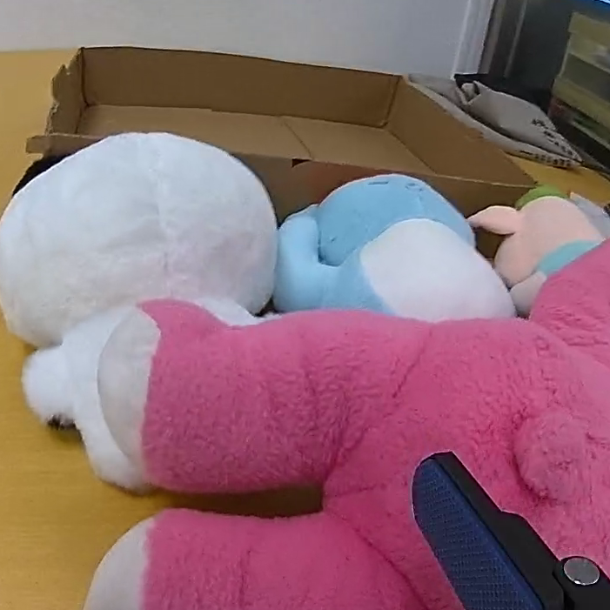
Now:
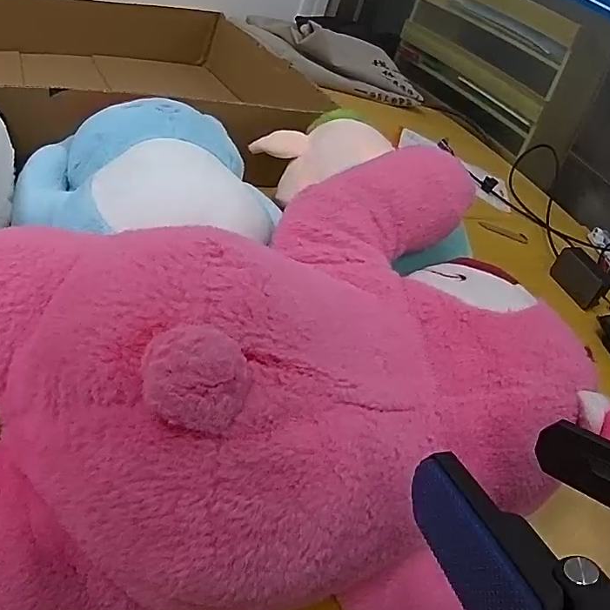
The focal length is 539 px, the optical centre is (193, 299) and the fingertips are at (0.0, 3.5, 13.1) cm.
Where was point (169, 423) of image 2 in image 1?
[537, 494]
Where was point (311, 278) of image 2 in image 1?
[586, 363]
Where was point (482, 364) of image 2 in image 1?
out of view
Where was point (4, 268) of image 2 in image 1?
[355, 353]
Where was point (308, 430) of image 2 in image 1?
out of view
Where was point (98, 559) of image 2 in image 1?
out of view
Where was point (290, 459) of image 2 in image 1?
[602, 518]
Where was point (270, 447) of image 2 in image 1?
[592, 510]
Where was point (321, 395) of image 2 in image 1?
out of view
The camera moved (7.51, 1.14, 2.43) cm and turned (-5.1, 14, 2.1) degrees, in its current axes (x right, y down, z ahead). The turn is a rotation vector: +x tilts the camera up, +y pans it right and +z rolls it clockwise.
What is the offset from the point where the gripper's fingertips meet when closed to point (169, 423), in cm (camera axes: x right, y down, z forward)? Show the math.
Match in image 1: (537, 494)
Lens distortion: too large to triangulate
Depth ≈ 13.1 cm
Right of the camera = (x − centre x) × depth ÷ focal length = (169 − 193) × 13.1 ÷ 539 = -0.6 cm
Down from the camera = (y − centre y) × depth ÷ focal length = (423 − 299) × 13.1 ÷ 539 = 3.0 cm
Offset = (right, down, depth) − fingertips = (-0.6, 3.0, 13.1) − (0.0, 3.5, 13.1) = (-0.6, -0.5, 0.0) cm
If I closed now, would that point be between the fingertips? yes
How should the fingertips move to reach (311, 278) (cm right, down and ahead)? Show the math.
Match in image 1: (586, 363)
Lens distortion: too large to triangulate
Depth ≈ 17.0 cm
Right of the camera = (x − centre x) × depth ÷ focal length = (311 − 193) × 17.0 ÷ 539 = 3.7 cm
Down from the camera = (y − centre y) × depth ÷ focal length = (278 − 299) × 17.0 ÷ 539 = -0.7 cm
Offset = (right, down, depth) − fingertips = (3.7, -0.7, 17.0) − (0.0, 3.5, 13.1) = (3.7, -4.2, 3.9) cm
If I closed now, would that point be between the fingertips? no
